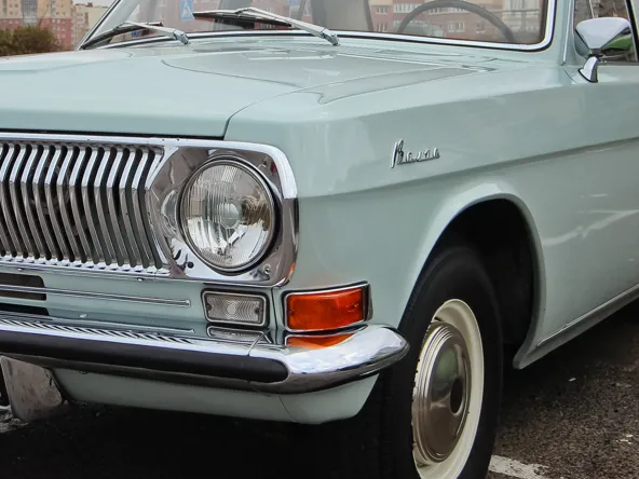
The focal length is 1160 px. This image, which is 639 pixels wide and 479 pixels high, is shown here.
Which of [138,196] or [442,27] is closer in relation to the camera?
[138,196]

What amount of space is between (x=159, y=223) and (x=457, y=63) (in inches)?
53.2

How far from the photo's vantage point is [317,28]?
365 cm

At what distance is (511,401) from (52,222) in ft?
7.16

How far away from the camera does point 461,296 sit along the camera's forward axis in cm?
278

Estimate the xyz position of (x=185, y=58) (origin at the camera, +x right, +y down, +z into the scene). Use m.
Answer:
(-0.37, -0.49, 3.12)

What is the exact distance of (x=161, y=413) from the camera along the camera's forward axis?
3.87 meters

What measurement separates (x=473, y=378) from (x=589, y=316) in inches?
35.8

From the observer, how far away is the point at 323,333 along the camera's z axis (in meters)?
2.31

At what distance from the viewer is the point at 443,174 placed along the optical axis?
265 centimetres

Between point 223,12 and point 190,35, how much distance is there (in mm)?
144

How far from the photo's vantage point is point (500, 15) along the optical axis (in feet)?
11.9

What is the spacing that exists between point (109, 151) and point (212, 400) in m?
0.56

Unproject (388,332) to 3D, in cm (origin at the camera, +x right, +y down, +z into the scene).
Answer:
(14, 19, 242)

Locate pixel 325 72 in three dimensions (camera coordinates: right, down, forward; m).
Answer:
(0.01, -0.41, 2.85)

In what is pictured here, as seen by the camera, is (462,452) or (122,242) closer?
(122,242)

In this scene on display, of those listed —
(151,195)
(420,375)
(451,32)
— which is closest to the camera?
(151,195)

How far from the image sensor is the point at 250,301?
2.31 m

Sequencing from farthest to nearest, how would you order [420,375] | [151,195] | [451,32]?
[451,32] > [420,375] > [151,195]

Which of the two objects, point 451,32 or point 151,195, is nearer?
point 151,195

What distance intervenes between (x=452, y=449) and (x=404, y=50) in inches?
49.4

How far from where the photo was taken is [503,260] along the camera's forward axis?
10.5 ft

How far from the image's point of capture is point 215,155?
7.47 feet
